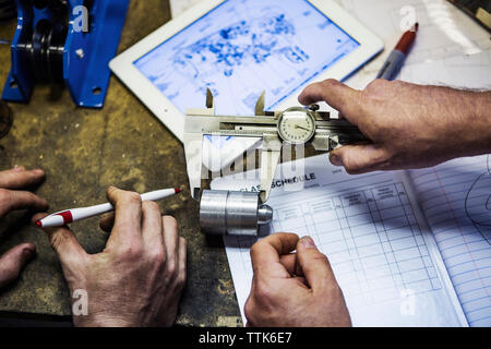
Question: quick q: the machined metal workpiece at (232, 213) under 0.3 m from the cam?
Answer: no

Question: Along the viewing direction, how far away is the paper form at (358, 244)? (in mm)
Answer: about 477 mm

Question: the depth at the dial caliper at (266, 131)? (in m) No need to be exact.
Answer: about 0.45 m

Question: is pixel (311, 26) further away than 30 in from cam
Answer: no

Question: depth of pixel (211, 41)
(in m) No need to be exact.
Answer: about 0.55 m

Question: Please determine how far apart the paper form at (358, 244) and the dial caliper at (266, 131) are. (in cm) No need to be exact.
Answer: about 14 cm

